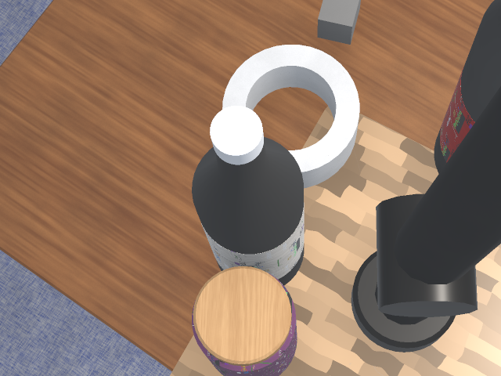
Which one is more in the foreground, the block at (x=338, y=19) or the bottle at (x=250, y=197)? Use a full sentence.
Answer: Looking at the block at (x=338, y=19) and the bottle at (x=250, y=197), the camera sits closer to the bottle.
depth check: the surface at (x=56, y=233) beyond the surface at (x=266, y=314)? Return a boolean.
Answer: True
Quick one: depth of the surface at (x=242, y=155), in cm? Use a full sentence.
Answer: Seen from the camera, the surface at (x=242, y=155) lies at a depth of 56.2cm.
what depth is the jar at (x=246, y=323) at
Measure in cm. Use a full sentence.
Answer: The jar at (x=246, y=323) lies at roughly 70.3cm from the camera.
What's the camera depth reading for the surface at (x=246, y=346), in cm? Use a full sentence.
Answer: The surface at (x=246, y=346) is at a depth of 69.9cm.
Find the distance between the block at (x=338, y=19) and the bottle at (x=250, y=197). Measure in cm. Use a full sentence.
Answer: As the crow flies, the block at (x=338, y=19) to the bottle at (x=250, y=197) is 29.6cm.
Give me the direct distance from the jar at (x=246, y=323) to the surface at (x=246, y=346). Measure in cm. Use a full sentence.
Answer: The actual distance between the jar at (x=246, y=323) and the surface at (x=246, y=346) is close to 1.6cm.
